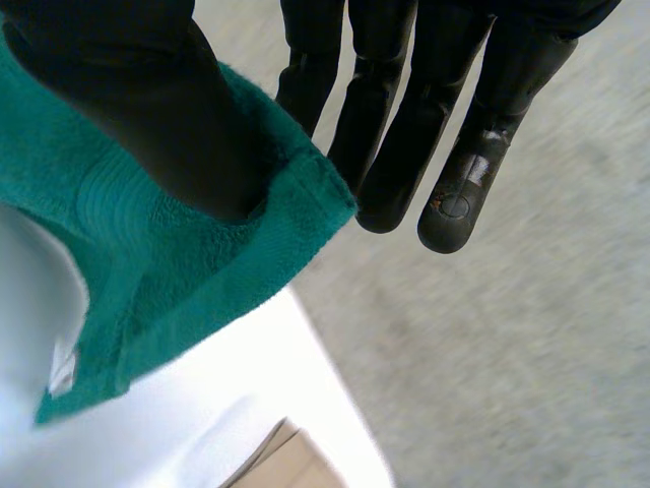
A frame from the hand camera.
What's the depth of the surface at (x=528, y=232) in this frame? Answer: 25.1 inches.
between the surface at (x=289, y=340) and the surface at (x=29, y=315) which is further from camera Answer: The surface at (x=289, y=340).
Is it the case that the surface at (x=544, y=434) is closer to the camera than the surface at (x=149, y=445)? Answer: Nope.
Please report the distance between the lens and the surface at (x=415, y=338). Answer: 28.3 inches.
Check: the surface at (x=418, y=365) nearer than 20 inches to camera? Answer: Nope.
Based on this photo, what's the distance between the surface at (x=289, y=340) and the surface at (x=149, y=445)? Answer: 13.1 inches.
